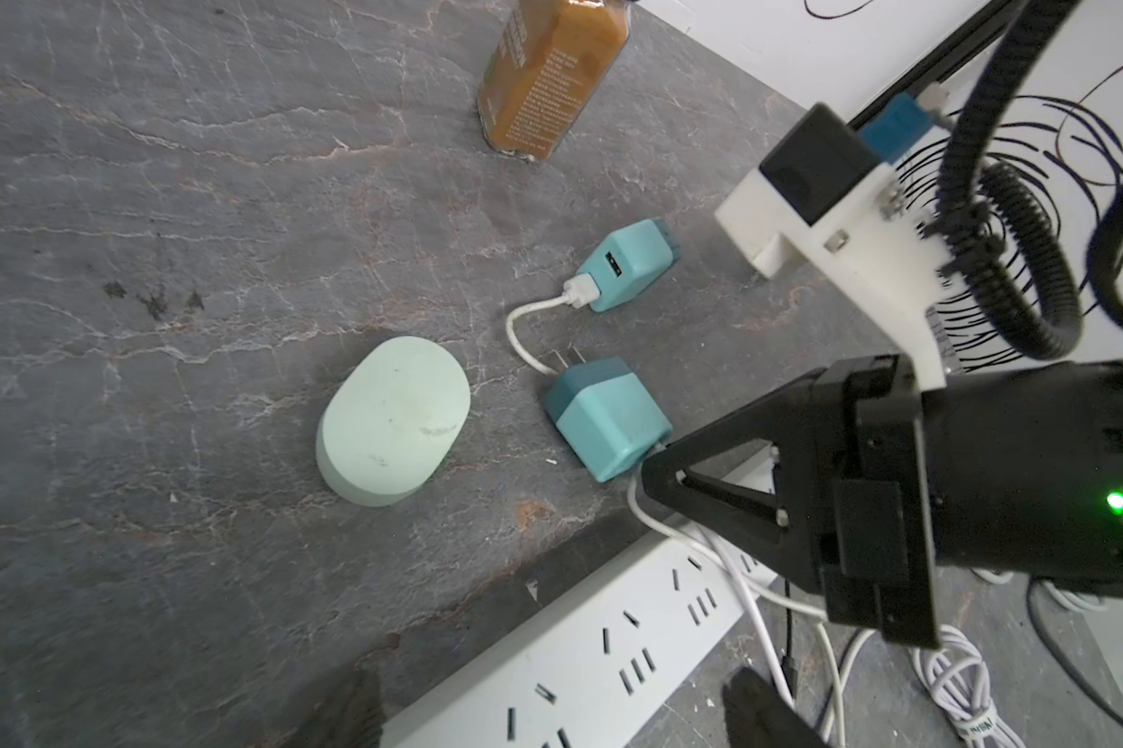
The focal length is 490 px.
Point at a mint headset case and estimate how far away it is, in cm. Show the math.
Position in the image: (391, 432)
Opposite edges: (342, 385), (443, 459)
Size in pixels = √((443 − 342)² + (459 − 385)²) = 125 px
Real size ≈ 4.0 cm
Distance = focal length × real size ÷ size in pixels = 490 × 4.0 ÷ 125 = 15.7 cm
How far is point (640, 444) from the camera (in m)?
0.216
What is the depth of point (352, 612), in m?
0.159
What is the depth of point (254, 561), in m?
0.150
